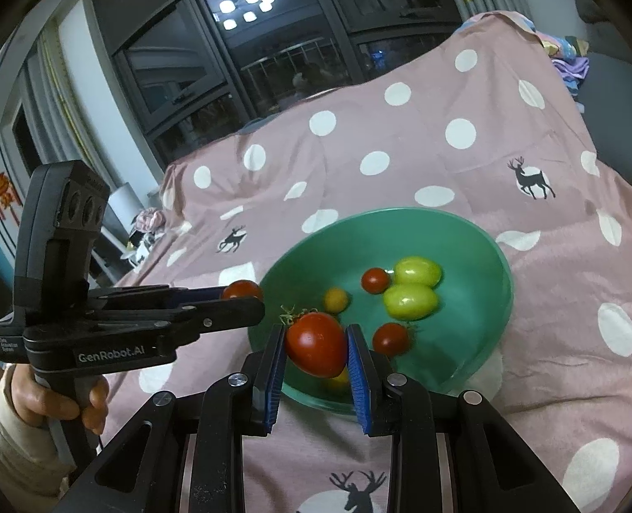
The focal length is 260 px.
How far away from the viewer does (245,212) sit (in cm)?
63.1

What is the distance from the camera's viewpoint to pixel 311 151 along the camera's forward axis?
592 mm

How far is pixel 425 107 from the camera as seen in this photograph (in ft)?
1.49

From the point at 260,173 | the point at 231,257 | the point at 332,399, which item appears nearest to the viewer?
the point at 332,399

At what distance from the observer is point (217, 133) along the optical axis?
1230mm

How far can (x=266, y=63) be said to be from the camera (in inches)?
39.51

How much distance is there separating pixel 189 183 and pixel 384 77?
24.90 inches

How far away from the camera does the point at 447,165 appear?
0.43 meters

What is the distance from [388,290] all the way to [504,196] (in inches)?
11.32

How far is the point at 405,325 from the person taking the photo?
8.81 inches

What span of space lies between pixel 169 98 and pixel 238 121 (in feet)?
1.50

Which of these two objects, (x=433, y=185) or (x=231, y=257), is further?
(x=231, y=257)

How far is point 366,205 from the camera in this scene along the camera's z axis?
43.0 cm

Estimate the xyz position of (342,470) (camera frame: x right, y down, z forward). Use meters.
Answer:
(0.017, 0.141, 0.125)

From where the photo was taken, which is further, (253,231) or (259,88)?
(259,88)

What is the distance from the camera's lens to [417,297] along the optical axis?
0.692 feet

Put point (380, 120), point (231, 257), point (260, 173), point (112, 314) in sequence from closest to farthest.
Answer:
point (112, 314) → point (231, 257) → point (380, 120) → point (260, 173)

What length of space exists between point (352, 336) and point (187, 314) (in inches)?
3.28

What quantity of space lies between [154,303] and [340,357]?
137 millimetres

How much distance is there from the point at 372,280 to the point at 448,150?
14.20 inches

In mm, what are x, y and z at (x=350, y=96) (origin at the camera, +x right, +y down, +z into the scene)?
(86, -399, 544)

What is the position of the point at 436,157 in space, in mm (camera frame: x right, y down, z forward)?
(242, -202, 449)

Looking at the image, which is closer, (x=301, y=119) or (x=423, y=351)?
(x=423, y=351)
